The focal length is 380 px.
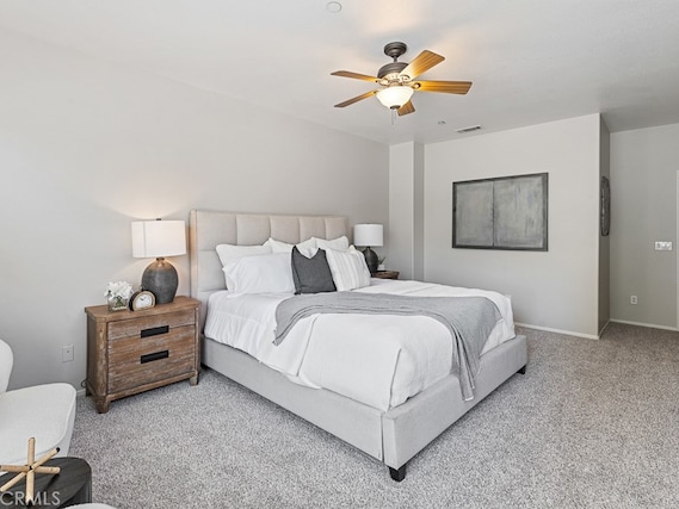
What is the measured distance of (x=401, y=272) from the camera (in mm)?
5666

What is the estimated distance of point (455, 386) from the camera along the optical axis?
7.62 ft

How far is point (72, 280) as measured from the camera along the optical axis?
9.27 ft

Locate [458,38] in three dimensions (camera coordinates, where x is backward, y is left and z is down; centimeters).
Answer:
(-263, -82, -148)

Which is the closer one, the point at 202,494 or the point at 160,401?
the point at 202,494

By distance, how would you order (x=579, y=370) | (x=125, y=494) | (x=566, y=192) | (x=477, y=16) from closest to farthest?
(x=125, y=494) < (x=477, y=16) < (x=579, y=370) < (x=566, y=192)

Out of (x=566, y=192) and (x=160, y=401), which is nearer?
(x=160, y=401)

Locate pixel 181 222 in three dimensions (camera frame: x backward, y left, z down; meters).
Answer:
(-3.06, 1.28, -0.26)

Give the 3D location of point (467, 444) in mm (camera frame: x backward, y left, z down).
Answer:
(-2266, -754, 1124)

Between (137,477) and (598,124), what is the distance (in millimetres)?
5234

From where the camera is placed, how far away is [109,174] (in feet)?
9.81

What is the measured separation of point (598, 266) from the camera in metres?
4.42

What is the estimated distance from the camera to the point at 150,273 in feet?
9.86

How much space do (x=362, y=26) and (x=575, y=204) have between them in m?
3.44

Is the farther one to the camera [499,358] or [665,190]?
[665,190]

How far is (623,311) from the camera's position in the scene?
5252mm

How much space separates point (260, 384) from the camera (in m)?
2.74

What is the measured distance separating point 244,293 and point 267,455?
141 centimetres

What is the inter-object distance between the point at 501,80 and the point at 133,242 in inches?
133

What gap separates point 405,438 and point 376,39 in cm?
251

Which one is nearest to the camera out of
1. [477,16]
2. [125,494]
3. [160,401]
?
[125,494]

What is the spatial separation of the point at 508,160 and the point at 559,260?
142cm

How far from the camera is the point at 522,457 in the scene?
6.99 ft
